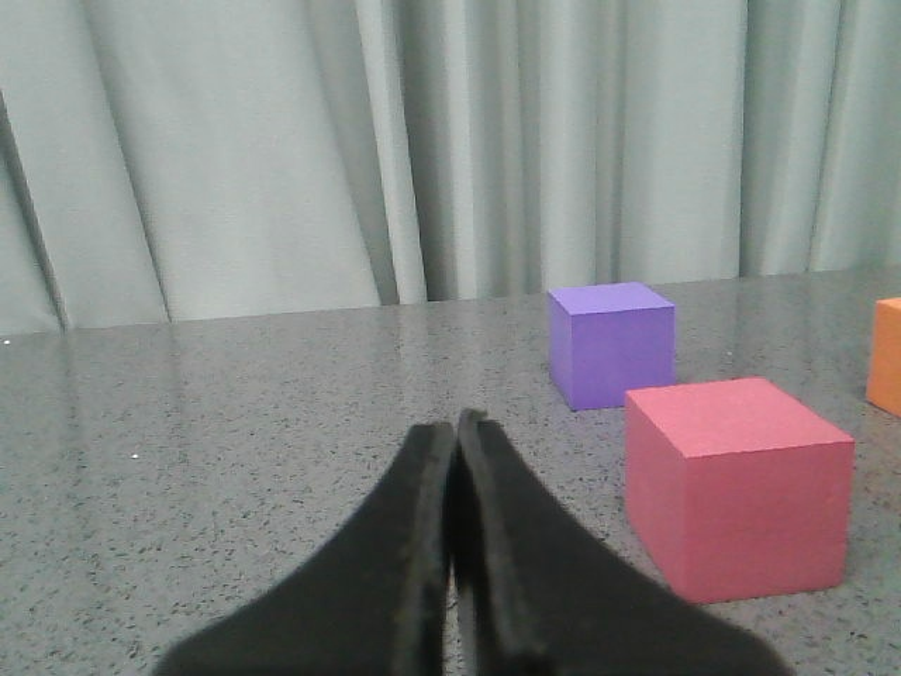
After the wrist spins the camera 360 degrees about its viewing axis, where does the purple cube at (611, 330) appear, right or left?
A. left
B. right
B
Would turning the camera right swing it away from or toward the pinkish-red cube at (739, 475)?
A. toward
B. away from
A
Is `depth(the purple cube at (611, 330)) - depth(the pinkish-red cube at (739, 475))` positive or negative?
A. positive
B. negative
A
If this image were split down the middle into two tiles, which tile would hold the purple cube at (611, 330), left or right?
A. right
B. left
A
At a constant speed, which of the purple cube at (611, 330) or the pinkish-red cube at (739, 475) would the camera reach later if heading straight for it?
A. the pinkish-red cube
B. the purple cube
B
